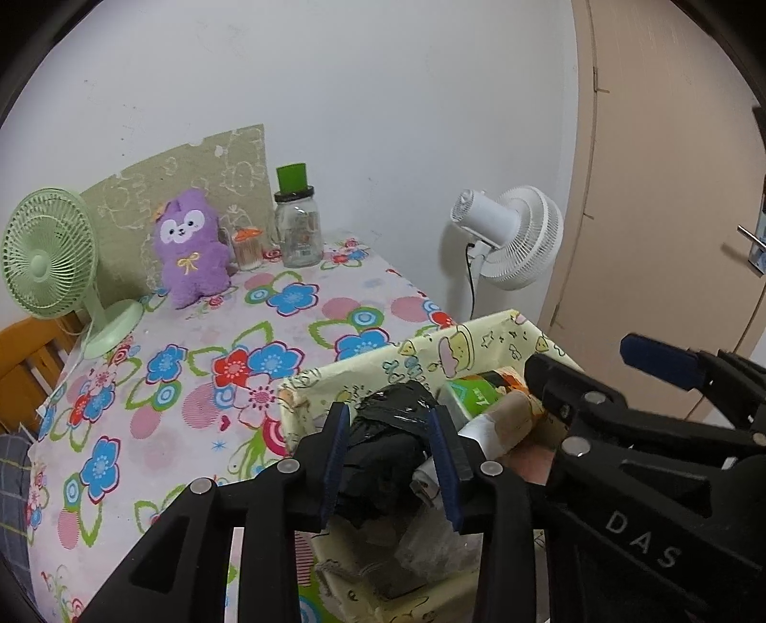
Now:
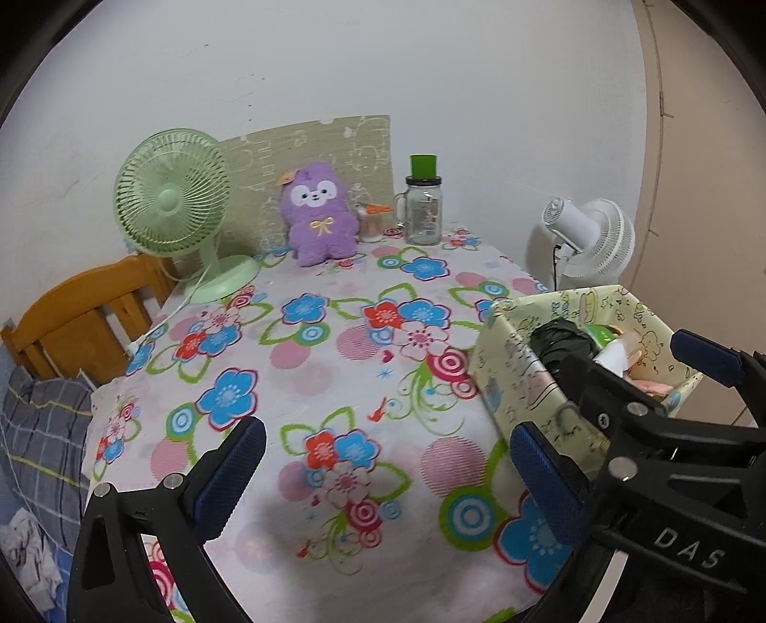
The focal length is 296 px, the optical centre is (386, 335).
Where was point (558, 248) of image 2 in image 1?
[471, 246]
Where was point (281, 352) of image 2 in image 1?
[139, 419]
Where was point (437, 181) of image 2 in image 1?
[309, 192]
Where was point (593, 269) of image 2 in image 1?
[513, 266]
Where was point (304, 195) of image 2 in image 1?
[171, 231]
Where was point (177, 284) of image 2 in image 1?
[77, 337]
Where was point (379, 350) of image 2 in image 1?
[219, 415]
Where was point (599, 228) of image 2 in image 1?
[519, 219]
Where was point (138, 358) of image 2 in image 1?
[46, 422]
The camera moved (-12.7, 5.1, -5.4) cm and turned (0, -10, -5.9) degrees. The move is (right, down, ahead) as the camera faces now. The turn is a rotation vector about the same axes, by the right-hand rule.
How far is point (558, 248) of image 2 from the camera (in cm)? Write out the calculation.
Same point in image 1: (471, 246)
Lens distortion: too large to triangulate
Depth ≈ 69.0 cm
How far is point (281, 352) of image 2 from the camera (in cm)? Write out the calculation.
Same point in image 1: (139, 419)
Lens distortion: too large to triangulate
Depth ≈ 35.6 cm
